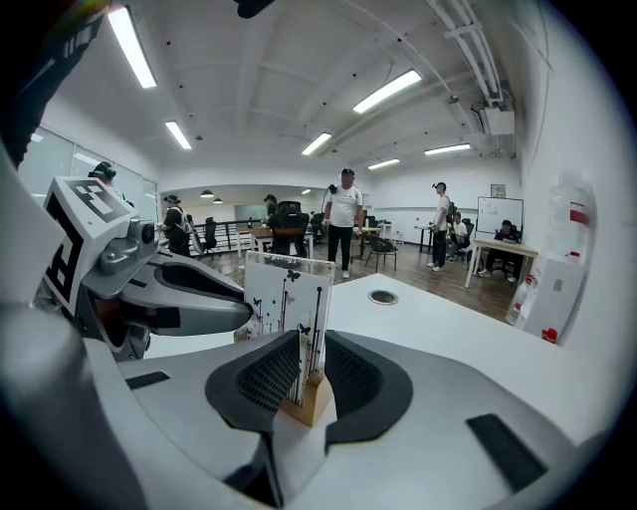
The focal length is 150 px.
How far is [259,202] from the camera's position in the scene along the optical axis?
6713 millimetres

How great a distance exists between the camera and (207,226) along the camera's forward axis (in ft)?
11.604

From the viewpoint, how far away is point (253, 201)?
6.606 m

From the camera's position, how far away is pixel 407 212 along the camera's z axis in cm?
465.6

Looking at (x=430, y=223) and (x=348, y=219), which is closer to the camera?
(x=348, y=219)

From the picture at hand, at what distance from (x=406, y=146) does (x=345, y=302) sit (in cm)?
514.9

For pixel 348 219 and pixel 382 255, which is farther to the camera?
pixel 382 255

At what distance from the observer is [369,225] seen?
3.405 metres

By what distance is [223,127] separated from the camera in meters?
2.749

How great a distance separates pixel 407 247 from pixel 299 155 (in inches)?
179.30

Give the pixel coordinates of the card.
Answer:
(285, 294)

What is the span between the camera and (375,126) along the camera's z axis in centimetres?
282.9

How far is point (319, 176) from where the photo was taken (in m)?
4.682

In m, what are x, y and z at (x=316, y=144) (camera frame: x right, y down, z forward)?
(-0.010, -2.484, 2.944)

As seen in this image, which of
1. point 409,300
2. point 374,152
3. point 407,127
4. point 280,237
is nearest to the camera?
point 409,300

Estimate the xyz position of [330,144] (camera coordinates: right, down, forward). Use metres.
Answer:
(0.414, -3.173, 3.751)

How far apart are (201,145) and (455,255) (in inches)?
296.84

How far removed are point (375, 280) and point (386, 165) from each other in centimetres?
607.6
